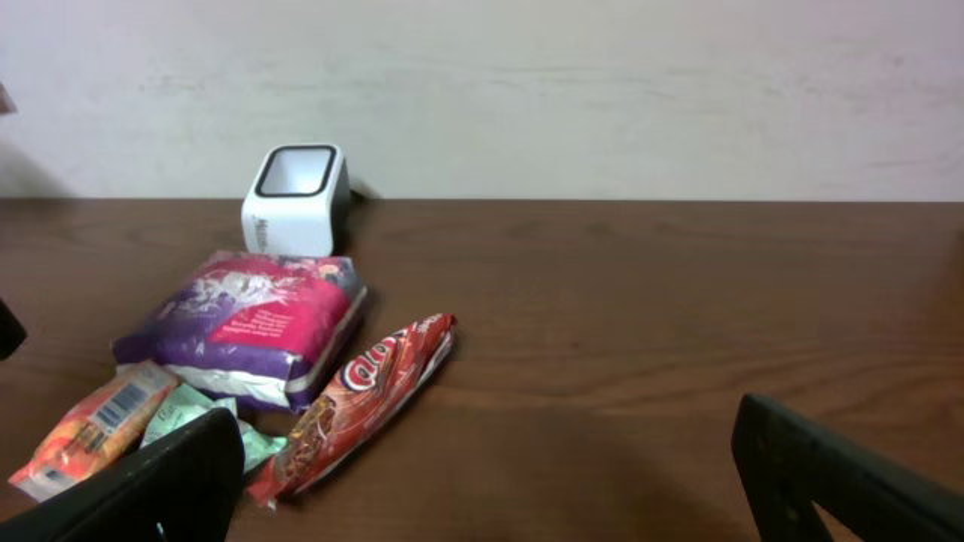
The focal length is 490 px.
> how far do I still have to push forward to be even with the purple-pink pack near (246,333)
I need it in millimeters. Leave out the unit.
184
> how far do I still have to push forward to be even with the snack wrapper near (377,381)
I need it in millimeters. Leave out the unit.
172
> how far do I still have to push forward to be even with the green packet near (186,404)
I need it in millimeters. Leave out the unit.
153
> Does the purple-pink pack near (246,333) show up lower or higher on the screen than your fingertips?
Higher.
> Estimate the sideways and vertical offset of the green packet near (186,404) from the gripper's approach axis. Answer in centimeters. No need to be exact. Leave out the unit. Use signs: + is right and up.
[-17, -12]
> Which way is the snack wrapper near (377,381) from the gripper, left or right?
left
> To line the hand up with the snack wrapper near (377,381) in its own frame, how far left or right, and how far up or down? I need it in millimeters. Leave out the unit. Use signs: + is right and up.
[-63, -116]
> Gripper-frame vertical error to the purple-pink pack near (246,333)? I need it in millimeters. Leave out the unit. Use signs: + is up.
-90
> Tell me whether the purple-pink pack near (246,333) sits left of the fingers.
Yes.
